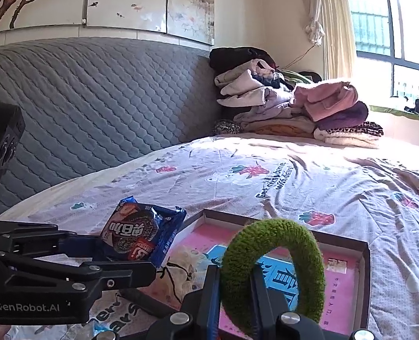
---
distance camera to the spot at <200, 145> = 1019 mm.
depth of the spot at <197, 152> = 935 mm.
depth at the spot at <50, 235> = 157 mm.
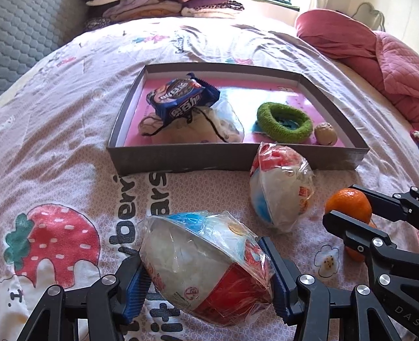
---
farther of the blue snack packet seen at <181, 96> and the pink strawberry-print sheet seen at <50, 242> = The blue snack packet.
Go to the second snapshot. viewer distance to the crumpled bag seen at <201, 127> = 185 mm.
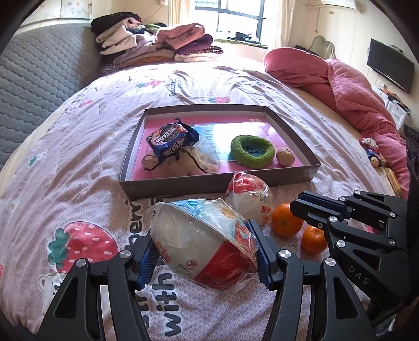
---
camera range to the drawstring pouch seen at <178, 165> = 202 mm.
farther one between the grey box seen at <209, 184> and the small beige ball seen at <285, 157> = The small beige ball.
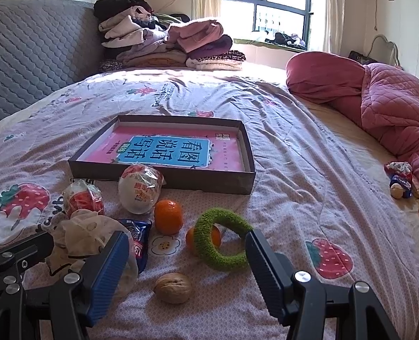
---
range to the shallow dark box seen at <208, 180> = 314 mm.
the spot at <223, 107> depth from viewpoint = 649 mm.
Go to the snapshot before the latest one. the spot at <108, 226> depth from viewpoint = 170 mm.
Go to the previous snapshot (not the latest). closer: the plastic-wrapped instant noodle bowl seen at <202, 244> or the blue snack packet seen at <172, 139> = The plastic-wrapped instant noodle bowl.
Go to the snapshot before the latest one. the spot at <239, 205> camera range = 150 mm.
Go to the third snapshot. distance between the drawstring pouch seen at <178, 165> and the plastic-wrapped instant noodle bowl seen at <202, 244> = 145 mm.
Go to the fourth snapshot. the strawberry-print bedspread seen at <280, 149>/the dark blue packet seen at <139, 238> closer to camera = The dark blue packet.
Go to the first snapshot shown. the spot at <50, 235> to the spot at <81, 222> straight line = 351 mm.
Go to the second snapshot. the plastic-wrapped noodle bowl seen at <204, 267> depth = 67 mm.
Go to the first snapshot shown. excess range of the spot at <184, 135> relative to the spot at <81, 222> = 828 mm.
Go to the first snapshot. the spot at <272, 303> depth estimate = 82 mm.
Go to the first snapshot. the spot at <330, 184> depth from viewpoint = 587 mm.
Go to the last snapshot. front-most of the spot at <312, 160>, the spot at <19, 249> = The spot at <19, 249>.
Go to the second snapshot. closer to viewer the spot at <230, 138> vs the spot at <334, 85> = The spot at <230, 138>.
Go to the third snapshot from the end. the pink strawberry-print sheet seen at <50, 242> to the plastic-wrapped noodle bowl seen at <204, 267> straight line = 147 mm.
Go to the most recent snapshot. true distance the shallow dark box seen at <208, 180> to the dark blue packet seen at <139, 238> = 135 mm.
